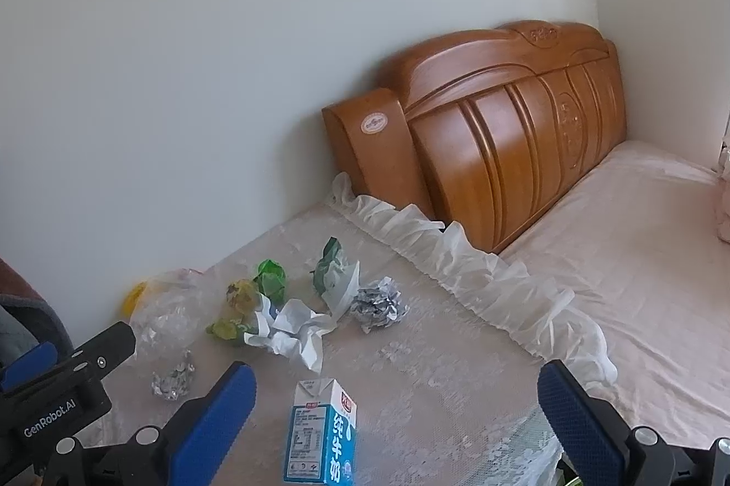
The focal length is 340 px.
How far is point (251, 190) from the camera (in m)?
0.614
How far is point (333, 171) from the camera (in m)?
0.705
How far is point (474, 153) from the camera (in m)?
0.727
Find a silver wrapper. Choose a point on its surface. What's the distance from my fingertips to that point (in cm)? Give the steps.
Where the fingertips would meet: at (398, 362), depth ≈ 12.9 cm
Silver wrapper: at (376, 305), depth ≈ 40.8 cm
Ahead = object depth - fingertip depth = 40.8 - 12.9 = 27.9 cm
Right of the fingertips ≈ -2.4 cm
Down from the fingertips ≈ 0.7 cm
Distance = √(ahead² + right² + down²) = √(27.9² + (-2.4)² + 0.7²) = 28.0 cm
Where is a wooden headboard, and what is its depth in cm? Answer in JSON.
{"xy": [478, 127], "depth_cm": 72.4}
